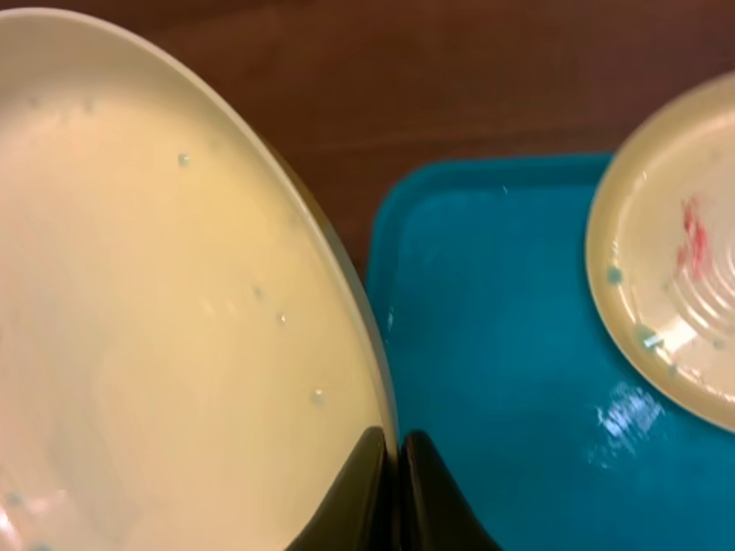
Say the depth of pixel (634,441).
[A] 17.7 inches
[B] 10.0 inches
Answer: [B]
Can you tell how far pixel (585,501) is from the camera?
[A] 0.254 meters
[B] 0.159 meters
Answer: [A]
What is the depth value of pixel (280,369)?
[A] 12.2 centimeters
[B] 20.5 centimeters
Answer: [A]
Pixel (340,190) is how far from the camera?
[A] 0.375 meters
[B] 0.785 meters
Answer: [A]
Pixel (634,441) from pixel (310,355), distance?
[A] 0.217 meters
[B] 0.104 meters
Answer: [A]
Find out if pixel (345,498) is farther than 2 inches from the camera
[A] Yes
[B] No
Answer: [A]
